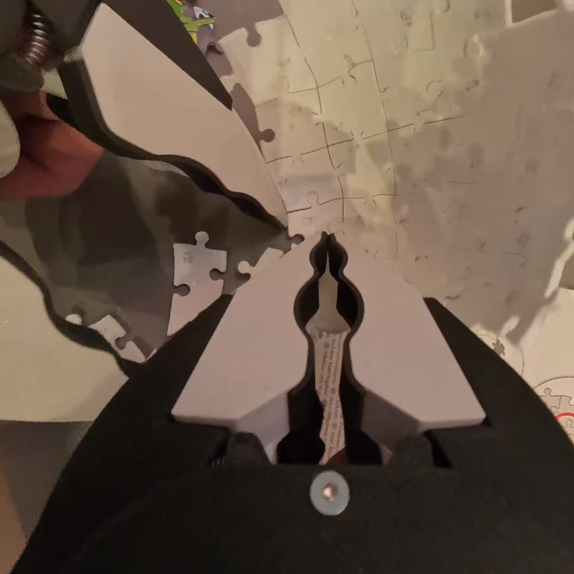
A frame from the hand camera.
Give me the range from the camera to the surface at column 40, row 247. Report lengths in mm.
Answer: About 159 mm from the camera.
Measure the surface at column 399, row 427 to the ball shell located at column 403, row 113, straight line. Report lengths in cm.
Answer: My estimate is 11 cm.
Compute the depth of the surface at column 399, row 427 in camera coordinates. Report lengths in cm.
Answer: 7 cm.
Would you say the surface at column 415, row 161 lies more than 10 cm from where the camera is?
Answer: Yes.
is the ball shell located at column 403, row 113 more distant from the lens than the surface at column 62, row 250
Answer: No.
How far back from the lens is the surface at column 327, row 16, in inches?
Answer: Looks like 4 in.
